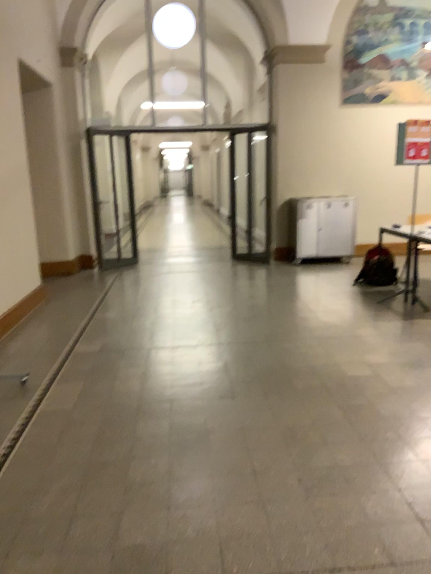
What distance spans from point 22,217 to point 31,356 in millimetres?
1592

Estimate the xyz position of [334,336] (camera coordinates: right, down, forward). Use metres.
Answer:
(1.02, 0.47, 4.09)

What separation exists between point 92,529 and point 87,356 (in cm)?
199

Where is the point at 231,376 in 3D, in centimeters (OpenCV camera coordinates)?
(12, 67, 335)

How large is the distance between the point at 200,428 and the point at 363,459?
2.89 feet

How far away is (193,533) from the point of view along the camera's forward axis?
1.88m

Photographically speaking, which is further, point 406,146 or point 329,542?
point 406,146

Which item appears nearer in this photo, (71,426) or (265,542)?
(265,542)

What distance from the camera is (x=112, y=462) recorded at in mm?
2379

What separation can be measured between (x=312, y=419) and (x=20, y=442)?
5.28 ft

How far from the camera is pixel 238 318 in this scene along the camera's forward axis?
15.4 feet

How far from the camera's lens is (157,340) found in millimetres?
4129

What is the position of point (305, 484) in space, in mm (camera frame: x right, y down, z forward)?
(407, 915, 2160)

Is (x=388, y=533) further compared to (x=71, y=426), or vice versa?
(x=71, y=426)

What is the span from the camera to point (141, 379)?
3.36 meters

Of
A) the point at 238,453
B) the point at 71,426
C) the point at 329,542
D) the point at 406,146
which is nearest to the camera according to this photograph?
the point at 329,542

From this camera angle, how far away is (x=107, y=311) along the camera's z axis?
16.4ft

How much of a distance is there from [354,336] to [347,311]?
2.40 ft

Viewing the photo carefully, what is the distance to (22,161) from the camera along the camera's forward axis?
4789 millimetres

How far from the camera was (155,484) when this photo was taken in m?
2.19

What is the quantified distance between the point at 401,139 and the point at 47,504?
4.36 m

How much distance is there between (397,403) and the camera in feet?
9.48

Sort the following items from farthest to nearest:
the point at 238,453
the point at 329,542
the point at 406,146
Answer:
the point at 406,146 > the point at 238,453 > the point at 329,542
